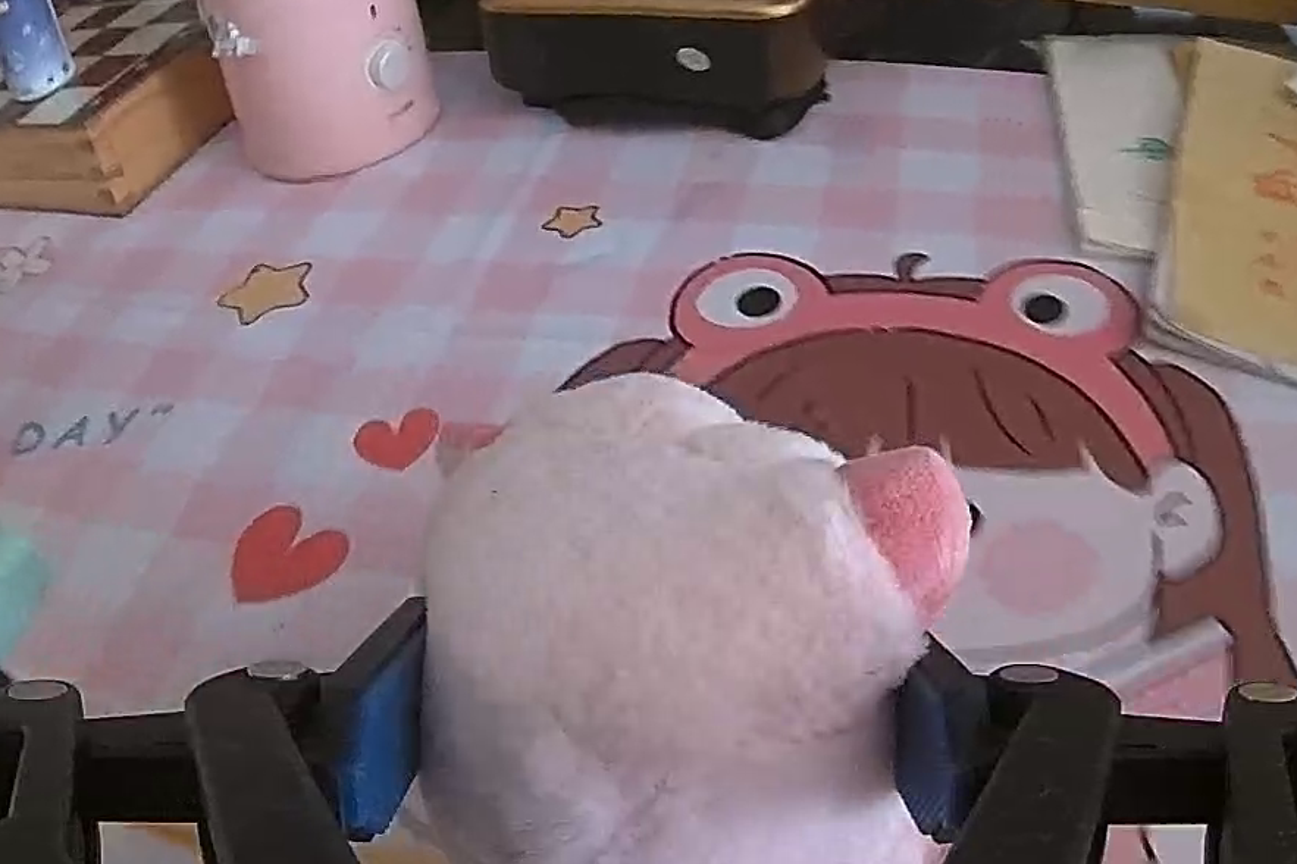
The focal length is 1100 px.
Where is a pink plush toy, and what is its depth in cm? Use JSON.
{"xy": [688, 636], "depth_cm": 10.8}
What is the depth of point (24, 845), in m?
0.060
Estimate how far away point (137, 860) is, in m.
0.205
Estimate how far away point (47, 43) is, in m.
0.417
